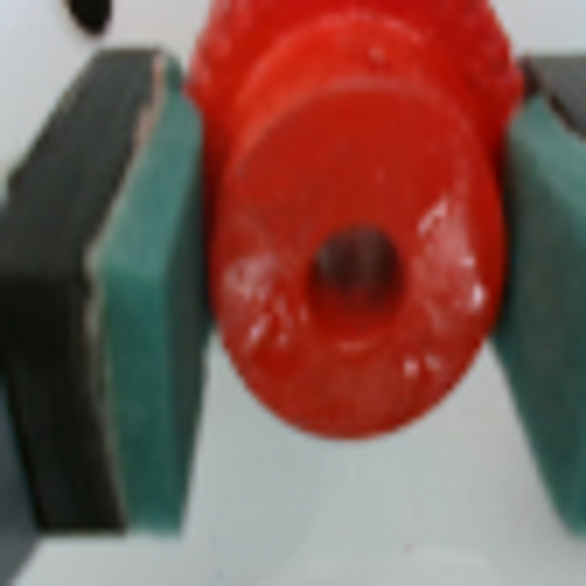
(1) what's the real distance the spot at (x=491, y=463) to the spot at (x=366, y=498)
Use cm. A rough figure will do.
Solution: 8 centimeters
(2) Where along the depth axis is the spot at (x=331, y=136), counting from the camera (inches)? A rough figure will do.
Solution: 3 inches
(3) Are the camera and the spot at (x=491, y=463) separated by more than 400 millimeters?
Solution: No
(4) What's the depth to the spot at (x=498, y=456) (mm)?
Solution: 315 millimeters
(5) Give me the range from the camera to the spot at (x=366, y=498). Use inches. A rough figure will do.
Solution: 12 inches
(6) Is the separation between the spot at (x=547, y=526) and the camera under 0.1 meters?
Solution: No
